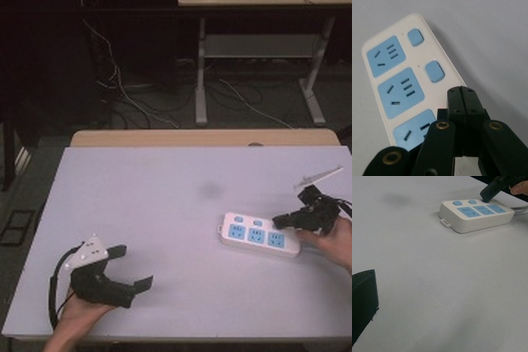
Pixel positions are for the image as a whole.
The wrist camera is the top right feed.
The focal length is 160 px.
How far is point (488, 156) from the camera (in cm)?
6.4
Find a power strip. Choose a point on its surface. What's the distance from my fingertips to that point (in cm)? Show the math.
Where the fingertips would meet: pixel (456, 97), depth ≈ 11.2 cm
Power strip: pixel (398, 80), depth ≈ 13.3 cm
Forward = object depth - fingertip depth = 13.3 - 11.2 = 2.1 cm
Right of the fingertips ≈ -4.6 cm
Down from the fingertips ≈ -1.3 cm
Straight-line distance = √(forward² + right² + down²) = √(2.1² + (-4.6)² + (-1.3)²) = 5.2 cm
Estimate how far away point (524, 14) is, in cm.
15.6
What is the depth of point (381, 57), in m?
0.147
